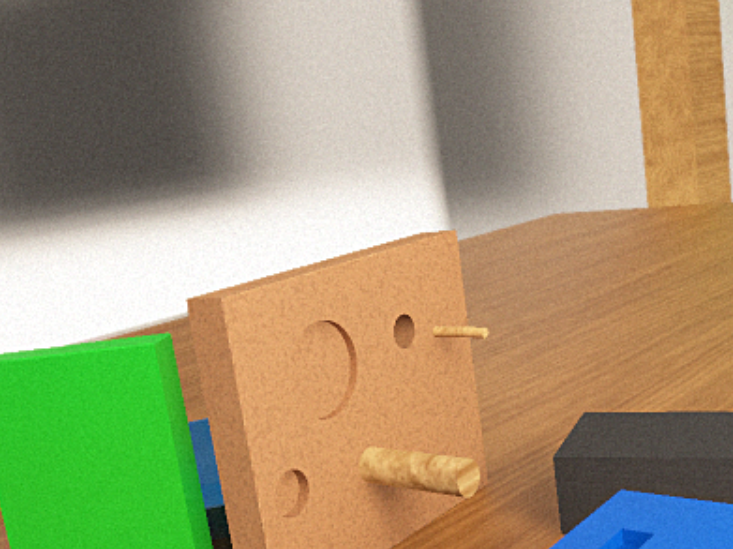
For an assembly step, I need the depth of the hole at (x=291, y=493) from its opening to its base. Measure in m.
0.006 m
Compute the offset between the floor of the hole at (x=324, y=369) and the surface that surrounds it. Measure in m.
0.004 m
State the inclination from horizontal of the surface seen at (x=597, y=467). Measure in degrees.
88°
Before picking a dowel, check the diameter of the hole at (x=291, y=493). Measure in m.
0.019 m
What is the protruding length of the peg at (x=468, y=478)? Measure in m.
0.049 m
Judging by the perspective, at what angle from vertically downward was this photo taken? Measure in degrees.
82°
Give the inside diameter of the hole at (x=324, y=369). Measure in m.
0.039 m
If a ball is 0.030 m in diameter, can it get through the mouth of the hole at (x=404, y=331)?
no
